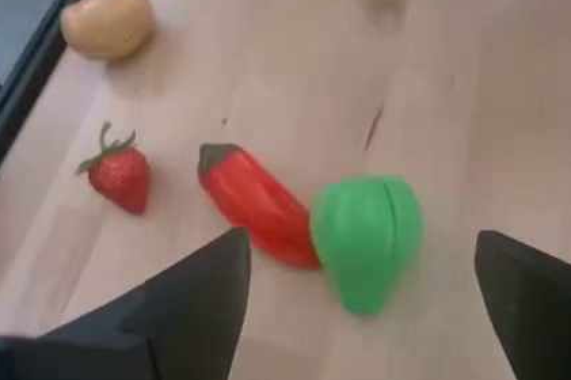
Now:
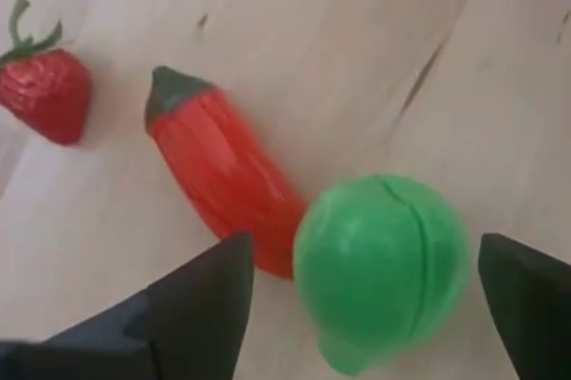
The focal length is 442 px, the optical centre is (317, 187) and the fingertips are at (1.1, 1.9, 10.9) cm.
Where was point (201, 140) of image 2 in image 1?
[237, 179]
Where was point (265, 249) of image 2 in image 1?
[292, 250]
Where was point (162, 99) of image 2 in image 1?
[210, 160]
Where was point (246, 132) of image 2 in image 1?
[265, 172]
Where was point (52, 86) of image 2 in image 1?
[131, 169]
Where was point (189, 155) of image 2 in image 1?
[229, 191]
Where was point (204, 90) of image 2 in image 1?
[235, 150]
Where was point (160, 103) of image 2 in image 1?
[208, 161]
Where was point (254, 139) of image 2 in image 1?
[271, 176]
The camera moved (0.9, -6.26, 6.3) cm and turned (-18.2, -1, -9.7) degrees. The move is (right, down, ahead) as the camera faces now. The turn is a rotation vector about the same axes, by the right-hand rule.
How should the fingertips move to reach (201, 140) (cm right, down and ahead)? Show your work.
Match in image 1: (237, 179)
Lens distortion: small
With the camera's turn undone = (237, 179) rotated by (18.2, 1, 9.7) degrees = (255, 20)
Disparity in y = 20 - 140 = -120 px
Pixels from centre = 20 - 187 = -167 px
Depth = (focal length × move down - pixels from centre × move ahead) / disparity = (442 × (-6.26) - (-167) × 6.3) / (-120) = (-2766.92 - (-1052.1)) / (-120) = -1714.82 / (-120) = 14.3 cm
Right of the camera = (x - centre x) × depth / focal length = (201 - 317) × 14.3 / 442 = -3.8 cm
Down from the camera = (y - centre y) × depth / focal length = (140 - 187) × 14.3 / 442 = -1.5 cm
Offset = (right, down, depth) - fingertips = (-3.8, -1.5, 14.3) - (1.1, 1.9, 10.9) = (-4.9, -3.4, 3.4) cm
Between the fingers? no
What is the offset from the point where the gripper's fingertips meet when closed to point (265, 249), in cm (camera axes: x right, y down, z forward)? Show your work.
Match in image 1: (292, 250)
Lens distortion: small
With the camera's turn undone = (292, 250) rotated by (18.2, 1, 9.7) degrees = (301, 105)
Disparity in y = 105 - 249 = -144 px
Pixels from centre = 105 - 187 = -82 px
Depth = (focal length × move down - pixels from centre × move ahead) / disparity = (442 × (-6.26) - (-82) × 6.3) / (-144) = (-2766.92 - (-516.6)) / (-144) = -2250.32 / (-144) = 15.6 cm
Right of the camera = (x - centre x) × depth / focal length = (265 - 317) × 15.6 / 442 = -1.8 cm
Down from the camera = (y - centre y) × depth / focal length = (249 - 187) × 15.6 / 442 = 2.2 cm
Offset = (right, down, depth) - fingertips = (-1.8, 2.2, 15.6) - (1.1, 1.9, 10.9) = (-2.9, 0.3, 4.7) cm
Between the fingers? no
